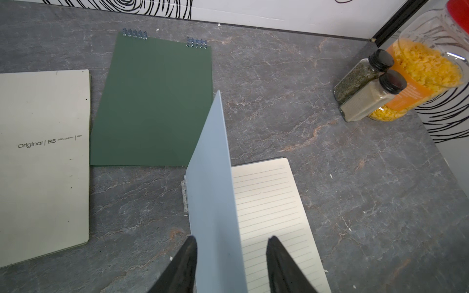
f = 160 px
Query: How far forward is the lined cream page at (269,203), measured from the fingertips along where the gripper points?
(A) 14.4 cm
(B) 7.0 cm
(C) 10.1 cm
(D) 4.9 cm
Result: (A)
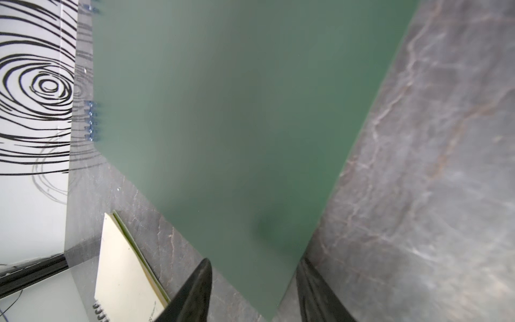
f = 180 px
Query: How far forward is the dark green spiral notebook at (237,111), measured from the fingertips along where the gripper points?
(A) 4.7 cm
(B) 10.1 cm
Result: (A)
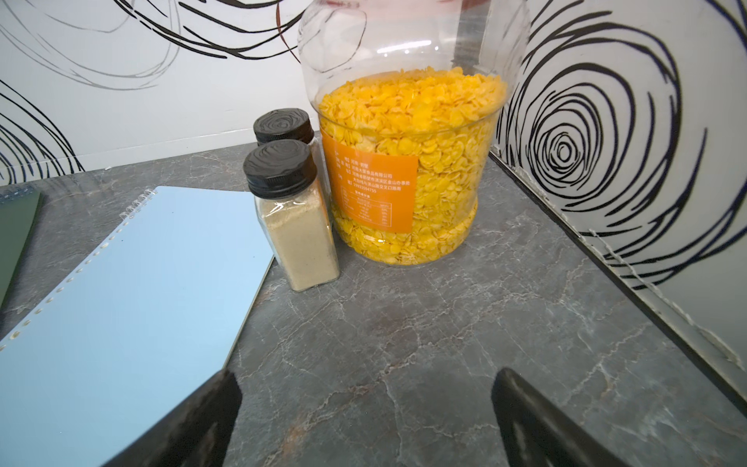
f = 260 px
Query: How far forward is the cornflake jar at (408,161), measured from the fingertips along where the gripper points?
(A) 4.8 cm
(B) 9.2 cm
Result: (B)
